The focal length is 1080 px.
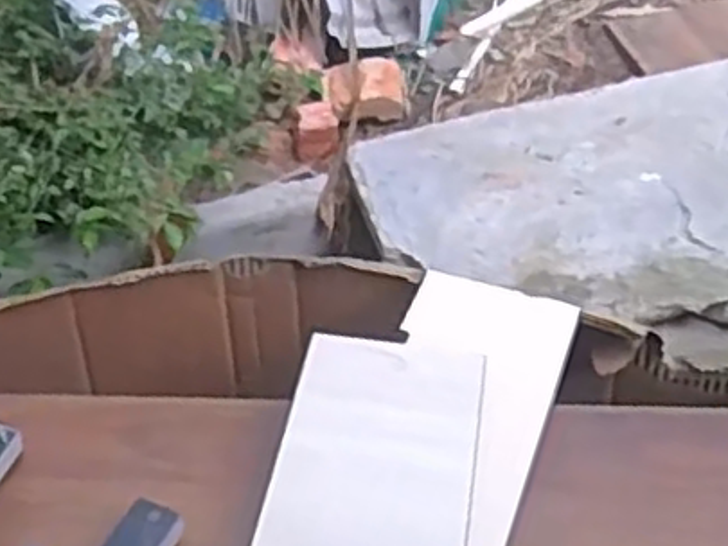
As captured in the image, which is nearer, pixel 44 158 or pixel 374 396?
pixel 374 396

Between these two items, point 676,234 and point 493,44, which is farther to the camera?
point 493,44

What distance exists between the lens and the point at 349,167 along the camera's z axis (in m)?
1.817

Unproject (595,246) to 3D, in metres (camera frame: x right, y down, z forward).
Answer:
(0.351, -0.041, 1.640)

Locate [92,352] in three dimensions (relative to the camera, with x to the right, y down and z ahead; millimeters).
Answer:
(-221, 65, 883)

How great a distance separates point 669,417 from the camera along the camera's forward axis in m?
0.775

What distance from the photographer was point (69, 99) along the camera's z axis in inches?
65.81

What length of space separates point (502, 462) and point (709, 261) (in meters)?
1.024

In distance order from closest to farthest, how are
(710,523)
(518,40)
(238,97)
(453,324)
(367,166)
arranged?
(710,523) < (453,324) < (367,166) < (238,97) < (518,40)

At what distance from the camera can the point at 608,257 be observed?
1.628 m

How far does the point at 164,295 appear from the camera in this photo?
88.2 cm

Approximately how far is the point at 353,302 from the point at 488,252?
2.625 ft

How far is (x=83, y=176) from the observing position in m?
1.632

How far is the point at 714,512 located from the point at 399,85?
1.487 meters

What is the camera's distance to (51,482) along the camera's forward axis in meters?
0.719

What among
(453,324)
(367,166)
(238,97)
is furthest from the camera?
(238,97)

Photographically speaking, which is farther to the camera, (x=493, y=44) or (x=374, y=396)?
(x=493, y=44)

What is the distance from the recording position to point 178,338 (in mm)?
897

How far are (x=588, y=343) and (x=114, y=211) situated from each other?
0.987m

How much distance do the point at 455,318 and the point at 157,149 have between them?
3.671 ft

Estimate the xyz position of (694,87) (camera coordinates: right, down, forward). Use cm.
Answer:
(59.7, -33.7, 194.3)

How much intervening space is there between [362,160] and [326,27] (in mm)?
390

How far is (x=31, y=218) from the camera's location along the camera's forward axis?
163.4 cm
